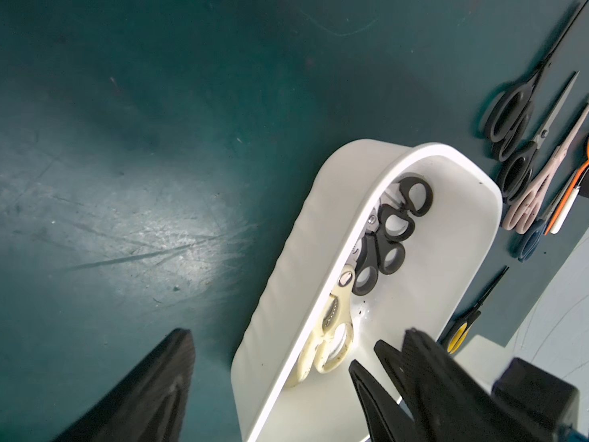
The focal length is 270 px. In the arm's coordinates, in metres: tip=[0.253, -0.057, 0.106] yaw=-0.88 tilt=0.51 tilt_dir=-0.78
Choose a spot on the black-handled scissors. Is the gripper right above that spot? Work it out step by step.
Black-handled scissors: pixel (509, 115)
Spot straight below the gripper: (226, 222)
Offset right in the picture ≈ 0.294 m
Offset up in the picture ≈ 0.043 m
Picture right, in the arm's axes = (cos(yaw), sin(yaw)) = (cos(-0.88), sin(-0.88)) = (0.637, -0.771)
Picture up, in the arm's axes = (-sin(yaw), cos(yaw)) = (0.771, 0.637)
Move = offset right * picture right + offset up * picture up = 0.294 * (0.637, -0.771) + 0.043 * (0.771, 0.637) = (0.220, -0.199) m
New position = tip + move = (0.253, -0.057) + (0.220, -0.199) = (0.473, -0.256) m
Distance to move = sqrt(0.220^2 + (-0.199)^2) = 0.297 m
Lined up (within 0.02 m)? 0.297 >= 0.02, so no
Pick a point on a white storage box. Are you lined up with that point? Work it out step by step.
White storage box: pixel (309, 412)
Spot straight below the gripper: (226, 222)
Offset right in the picture ≈ 0.049 m
Offset up in the picture ≈ -0.189 m
Picture right, in the arm's axes = (cos(yaw), sin(yaw)) = (cos(-0.88), sin(-0.88)) = (0.637, -0.771)
Picture up, in the arm's axes = (-sin(yaw), cos(yaw)) = (0.771, 0.637)
Move = offset right * picture right + offset up * picture up = 0.049 * (0.637, -0.771) + (-0.189) * (0.771, 0.637) = (-0.115, -0.158) m
New position = tip + move = (0.253, -0.057) + (-0.115, -0.158) = (0.138, -0.215) m
Distance to move = sqrt((-0.115)^2 + (-0.158)^2) = 0.195 m
Lined up (within 0.02 m)? 0.195 >= 0.02, so no
